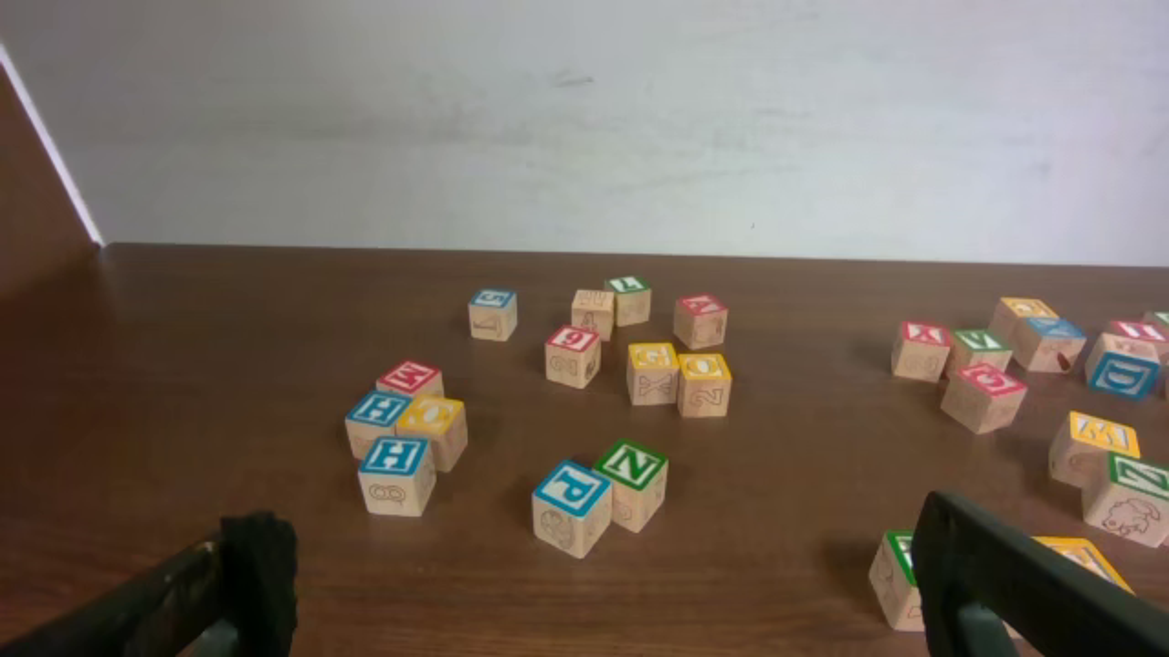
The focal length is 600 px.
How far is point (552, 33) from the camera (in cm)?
52.4
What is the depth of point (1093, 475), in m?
0.327
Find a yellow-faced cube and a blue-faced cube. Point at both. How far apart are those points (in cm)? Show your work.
Yellow-faced cube: pixel (704, 385), depth ≈ 37.9 cm
Blue-faced cube: pixel (574, 493), depth ≈ 29.0 cm
Difference across the image ≈ 9.2 cm
Depth difference = 37.9 - 29.0 = 8.9 cm
Distance = √(difference across the image² + depth difference²) = √(9.2² + 8.9²) = 12.8 cm
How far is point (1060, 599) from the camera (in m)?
0.064
